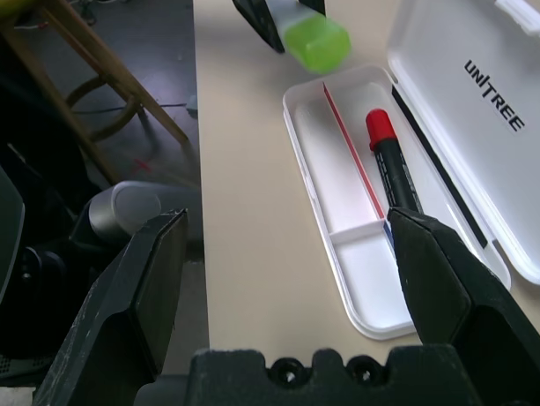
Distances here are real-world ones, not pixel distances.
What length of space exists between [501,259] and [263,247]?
0.449ft

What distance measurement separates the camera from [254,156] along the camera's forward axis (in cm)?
27.7

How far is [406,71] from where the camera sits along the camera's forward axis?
10.34 inches

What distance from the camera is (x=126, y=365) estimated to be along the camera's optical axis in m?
0.08

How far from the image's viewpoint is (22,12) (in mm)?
826

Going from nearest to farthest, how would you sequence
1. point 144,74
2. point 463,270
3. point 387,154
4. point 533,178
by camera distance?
point 463,270 < point 533,178 < point 387,154 < point 144,74

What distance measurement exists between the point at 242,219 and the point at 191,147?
1156 millimetres

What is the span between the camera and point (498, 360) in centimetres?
7.4

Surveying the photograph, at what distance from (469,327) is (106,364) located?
0.263ft

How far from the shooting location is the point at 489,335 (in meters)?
0.08

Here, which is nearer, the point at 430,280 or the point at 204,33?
the point at 430,280

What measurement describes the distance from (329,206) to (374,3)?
237 millimetres

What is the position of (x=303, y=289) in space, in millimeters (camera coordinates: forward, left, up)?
(214, -20, -53)

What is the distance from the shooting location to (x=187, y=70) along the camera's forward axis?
1.55m

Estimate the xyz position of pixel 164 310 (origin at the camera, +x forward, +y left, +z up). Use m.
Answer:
(0.094, 0.029, -0.029)

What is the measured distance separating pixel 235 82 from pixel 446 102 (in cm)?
18.5

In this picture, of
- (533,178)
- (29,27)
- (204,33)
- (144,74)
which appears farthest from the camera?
(29,27)

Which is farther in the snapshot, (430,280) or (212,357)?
(430,280)

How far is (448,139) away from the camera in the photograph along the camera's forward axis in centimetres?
22.7

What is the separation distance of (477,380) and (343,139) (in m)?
0.20

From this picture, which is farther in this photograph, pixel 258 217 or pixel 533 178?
pixel 258 217

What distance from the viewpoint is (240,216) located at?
0.25m

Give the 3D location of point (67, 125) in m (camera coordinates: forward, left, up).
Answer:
(0.954, 0.568, 0.216)
